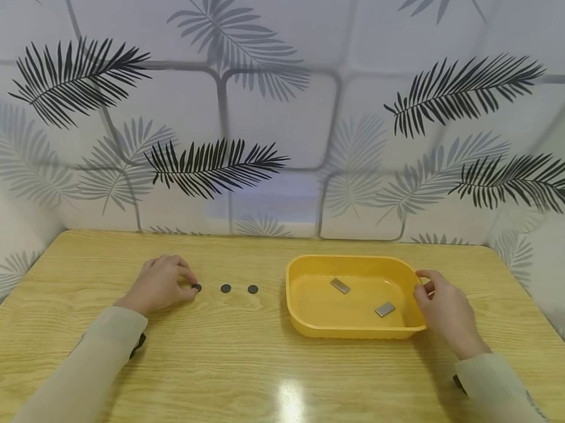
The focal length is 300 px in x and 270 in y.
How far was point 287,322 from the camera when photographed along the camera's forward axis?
53.6 centimetres

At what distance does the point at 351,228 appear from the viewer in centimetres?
68.2

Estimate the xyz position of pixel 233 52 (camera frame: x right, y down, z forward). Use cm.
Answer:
(-7.3, -26.3, 45.3)

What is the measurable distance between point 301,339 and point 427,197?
40.7 centimetres

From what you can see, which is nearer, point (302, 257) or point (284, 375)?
point (284, 375)

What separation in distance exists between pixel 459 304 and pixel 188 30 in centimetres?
59.3

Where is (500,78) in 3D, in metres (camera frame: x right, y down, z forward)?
(0.334, -0.226, 0.472)

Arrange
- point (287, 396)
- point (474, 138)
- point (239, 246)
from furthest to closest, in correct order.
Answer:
point (239, 246) → point (474, 138) → point (287, 396)

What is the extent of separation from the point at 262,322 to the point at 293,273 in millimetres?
119

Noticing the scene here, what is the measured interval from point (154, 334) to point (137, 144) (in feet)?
1.22

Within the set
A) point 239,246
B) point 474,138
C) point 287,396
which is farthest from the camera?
point 239,246

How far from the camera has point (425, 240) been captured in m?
0.71

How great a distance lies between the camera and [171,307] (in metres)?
0.55

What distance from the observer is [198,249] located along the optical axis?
0.66m

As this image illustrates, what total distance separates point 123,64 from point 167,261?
1.180ft

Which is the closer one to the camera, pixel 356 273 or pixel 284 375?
pixel 284 375

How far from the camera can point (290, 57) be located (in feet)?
1.51

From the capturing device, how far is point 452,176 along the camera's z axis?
23.90 inches

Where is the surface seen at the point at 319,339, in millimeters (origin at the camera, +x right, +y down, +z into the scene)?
(63, 242, 518)

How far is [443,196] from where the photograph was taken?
63.9cm

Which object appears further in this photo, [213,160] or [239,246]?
[239,246]

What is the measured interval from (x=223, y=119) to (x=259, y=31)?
0.520 ft

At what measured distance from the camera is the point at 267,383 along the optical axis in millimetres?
457
